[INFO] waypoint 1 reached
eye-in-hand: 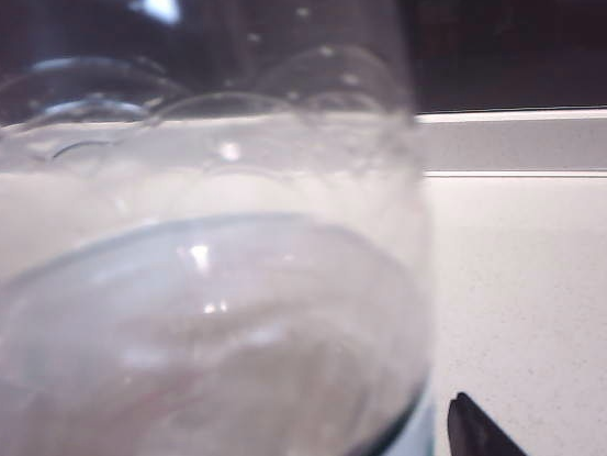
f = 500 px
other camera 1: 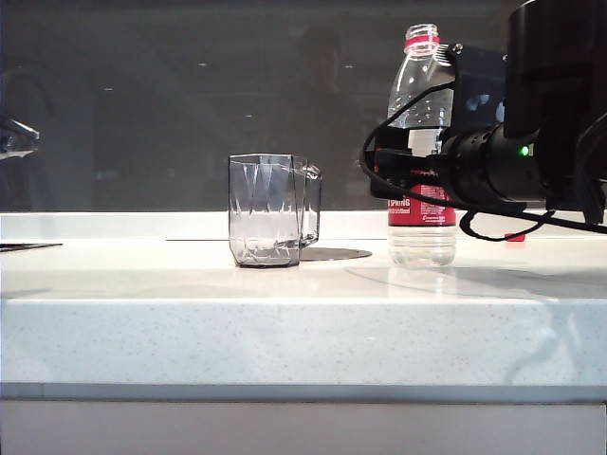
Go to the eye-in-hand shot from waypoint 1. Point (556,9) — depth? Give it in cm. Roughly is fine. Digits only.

42

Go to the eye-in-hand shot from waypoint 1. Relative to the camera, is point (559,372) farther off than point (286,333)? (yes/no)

No

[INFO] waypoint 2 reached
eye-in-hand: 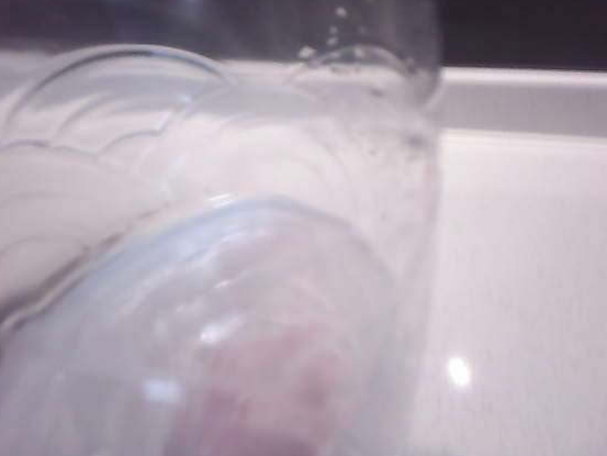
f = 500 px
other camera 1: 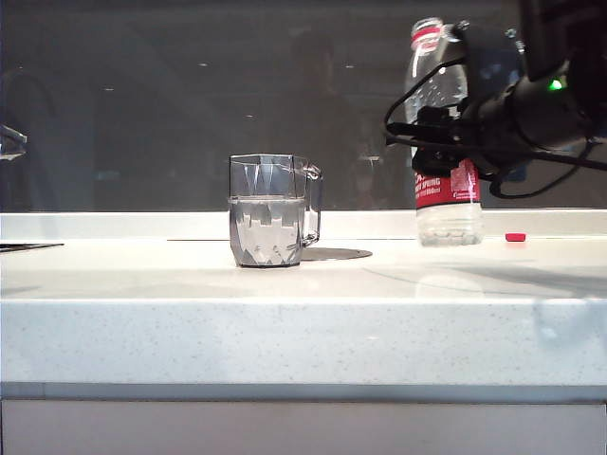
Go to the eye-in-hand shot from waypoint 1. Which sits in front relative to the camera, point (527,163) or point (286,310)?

point (286,310)

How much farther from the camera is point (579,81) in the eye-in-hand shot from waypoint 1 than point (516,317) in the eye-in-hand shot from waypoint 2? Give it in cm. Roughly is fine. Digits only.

17

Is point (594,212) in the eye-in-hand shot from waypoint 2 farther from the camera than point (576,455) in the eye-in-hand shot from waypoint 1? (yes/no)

Yes

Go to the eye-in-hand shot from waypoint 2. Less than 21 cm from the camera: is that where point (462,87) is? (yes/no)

No

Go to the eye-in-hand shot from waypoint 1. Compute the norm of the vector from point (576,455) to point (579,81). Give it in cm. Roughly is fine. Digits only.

36

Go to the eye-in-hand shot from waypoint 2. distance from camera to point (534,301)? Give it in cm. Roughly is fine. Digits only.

28

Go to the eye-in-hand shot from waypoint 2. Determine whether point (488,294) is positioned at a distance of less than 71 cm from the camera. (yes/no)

Yes

